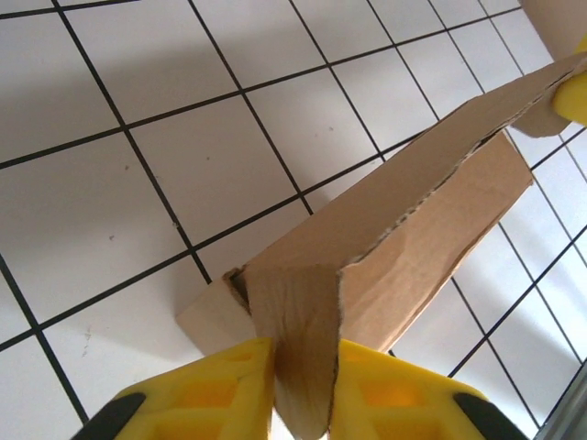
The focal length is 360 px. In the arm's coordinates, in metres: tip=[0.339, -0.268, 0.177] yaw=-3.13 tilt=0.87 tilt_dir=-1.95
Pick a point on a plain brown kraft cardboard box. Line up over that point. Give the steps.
Plain brown kraft cardboard box: pixel (351, 249)
Spot straight below the gripper: (191, 346)
Gap right in the picture: about -0.004 m
Gap up in the picture: about 0.020 m
Picture right, in the arm's axes = (cos(yaw), sin(yaw)) = (cos(-3.13), sin(-3.13)) = (-1.000, -0.012)
Picture up, in the arm's axes = (-sin(yaw), cos(yaw)) = (0.012, -1.000)
Move = gap right * picture right + gap up * picture up = -0.004 * (-1.000, -0.012) + 0.020 * (0.012, -1.000) = (0.004, -0.020) m
Goal = tip + move = (0.339, -0.268) + (0.004, -0.020) = (0.343, -0.288) m
Distance to move = sqrt(0.004^2 + (-0.020)^2) = 0.02040 m
Lined up before moving (within 0.02 m)? 0.02040 >= 0.02, so no
